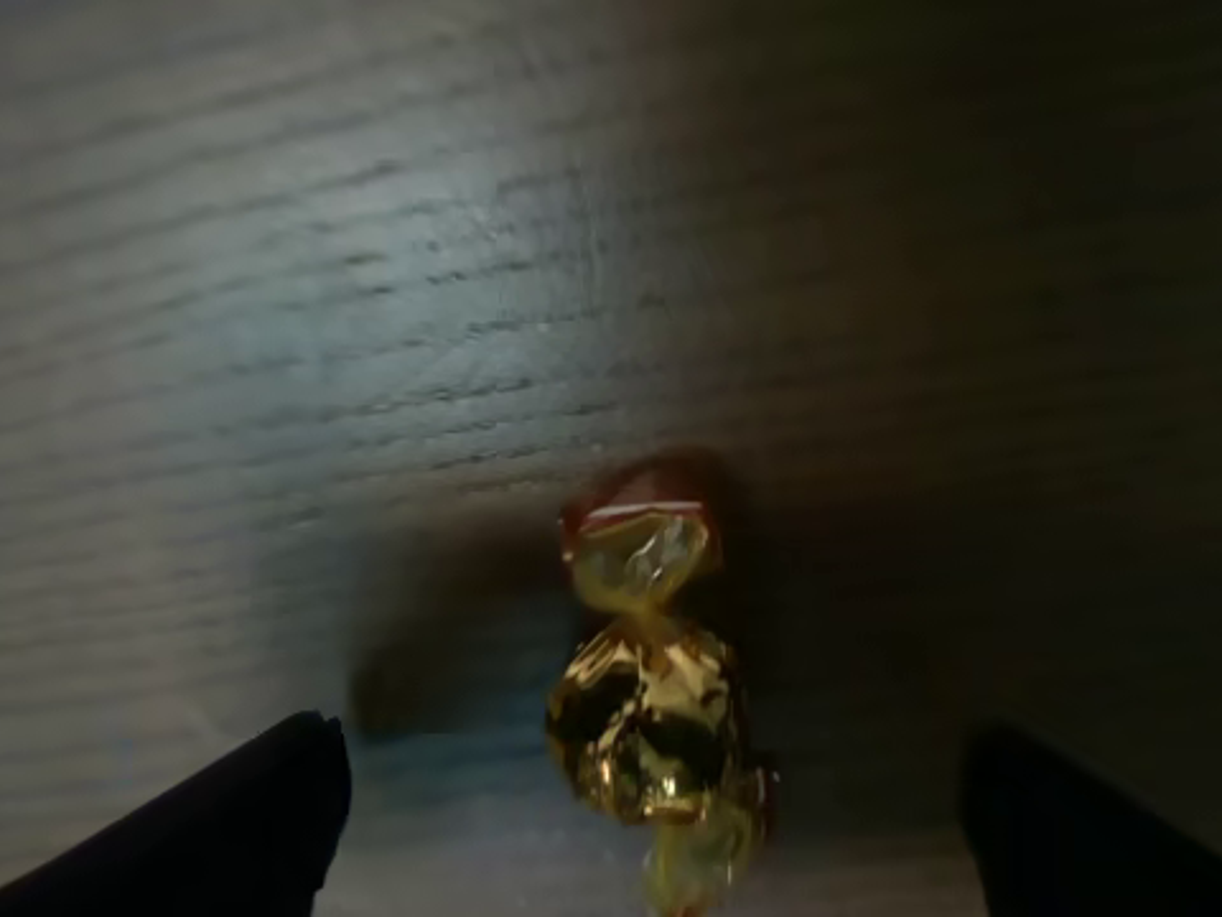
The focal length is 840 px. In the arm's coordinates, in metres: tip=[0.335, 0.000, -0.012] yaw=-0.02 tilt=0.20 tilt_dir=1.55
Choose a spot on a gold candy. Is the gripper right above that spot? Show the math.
Gold candy: at (647, 689)
Going straight down, the gripper lands at: (664, 722)
Gap right in the image ≈ -0.001 m
Gap up in the image ≈ 0.011 m
Image right, in the arm's axes = (cos(yaw), sin(yaw)) = (cos(-0.02), sin(-0.02)) = (1.000, -0.020)
Image up, in the arm's axes = (-sin(yaw), cos(yaw)) = (0.020, 1.000)
Move = gap right × image right + gap up × image up = -0.001 × (1.000, -0.020) + 0.011 × (0.020, 1.000) = (-0.001, 0.011) m
New position = tip + move = (0.335, 0.000) + (-0.001, 0.011) = (0.334, 0.011) m
Length of the move = √((-0.001)² + 0.011²) = 0.011 m
Lined up (within 0.02 m)? 0.011 < 0.02, so yes
